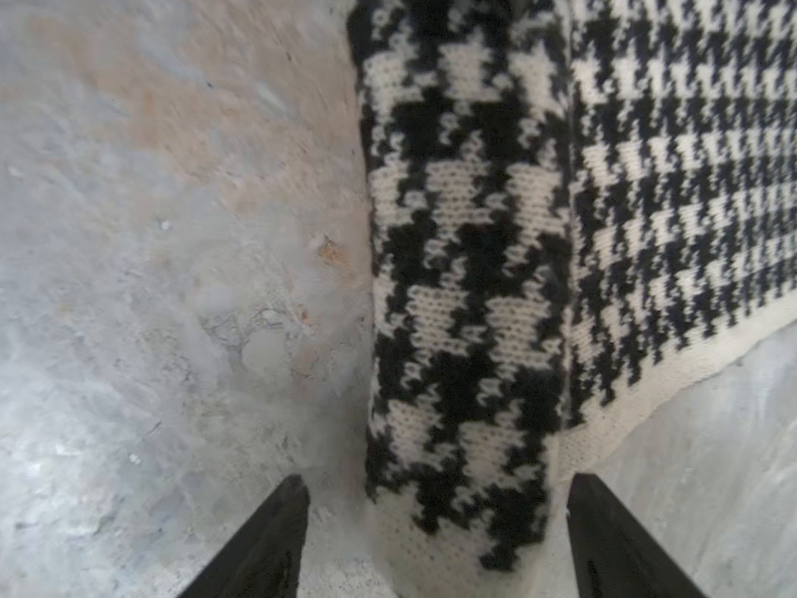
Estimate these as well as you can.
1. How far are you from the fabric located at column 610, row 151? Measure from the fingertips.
Looks like 5.2 inches.
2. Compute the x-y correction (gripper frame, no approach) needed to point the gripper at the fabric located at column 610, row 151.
Shift 2.7 inches right and 2.1 inches up.
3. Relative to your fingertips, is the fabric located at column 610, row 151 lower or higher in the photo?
In the photo, the fabric located at column 610, row 151 appears higher than the fingertips.
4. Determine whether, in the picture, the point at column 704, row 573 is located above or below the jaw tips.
The point at column 704, row 573 appears below the jaw tips in the picture.
